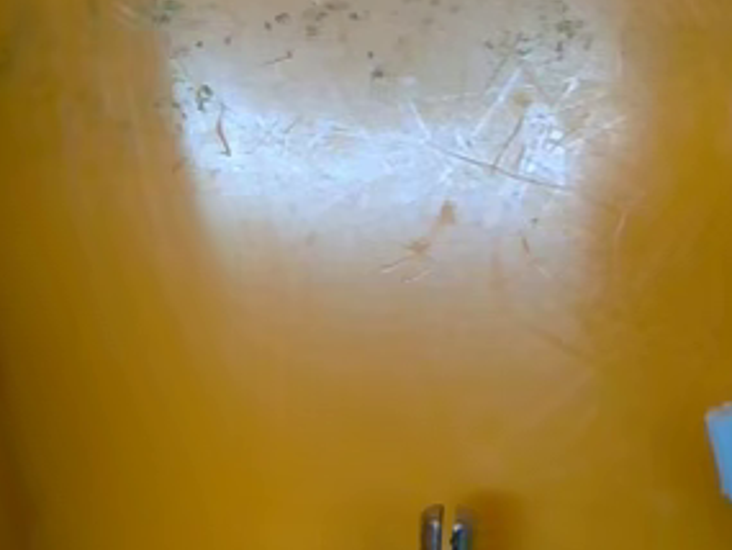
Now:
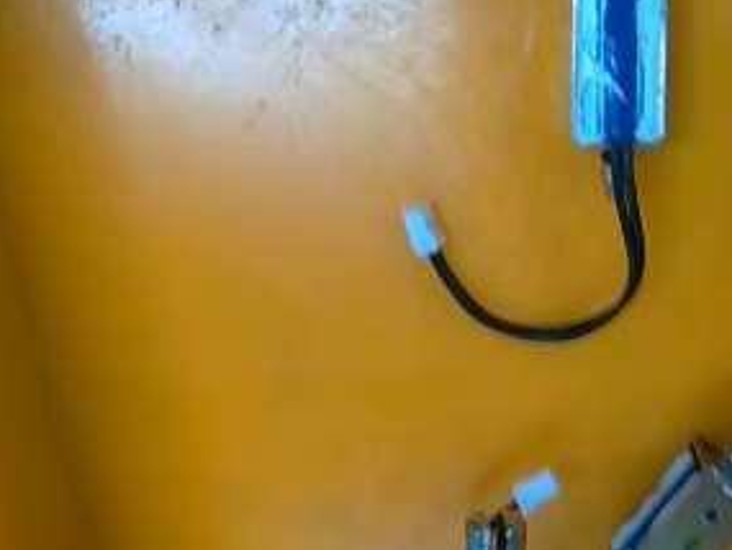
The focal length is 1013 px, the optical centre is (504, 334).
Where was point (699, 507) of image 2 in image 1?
out of view
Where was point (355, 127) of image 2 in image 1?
[619, 254]
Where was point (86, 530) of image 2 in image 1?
out of view
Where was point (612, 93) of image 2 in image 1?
out of view
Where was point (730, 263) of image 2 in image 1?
out of view
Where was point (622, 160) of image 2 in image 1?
out of view
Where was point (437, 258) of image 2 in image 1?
out of view
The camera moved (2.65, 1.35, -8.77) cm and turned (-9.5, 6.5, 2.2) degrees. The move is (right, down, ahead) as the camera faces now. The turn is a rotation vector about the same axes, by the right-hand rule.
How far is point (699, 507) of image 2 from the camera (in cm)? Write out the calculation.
Same point in image 1: out of view, so can't triangulate
Depth ≈ 18.8 cm
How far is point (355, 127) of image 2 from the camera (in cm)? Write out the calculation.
Same point in image 1: (619, 254)
Lens distortion: small
With the camera's turn undone = (619, 254) rotated by (9.5, -6.5, -2.2) degrees = (498, 80)
Shift in x = 498 − 355 = 143 px
Pixels from centre = 498 − 504 = -6 px
Depth = (focal length × move right − pixels from centre × move ahead) ÷ shift = (1013 × 2.65 − (-6) × (-8.77)) ÷ 143 = (2684.45 − 52.62) ÷ 143 = 2631.83 ÷ 143 = 18.4 cm
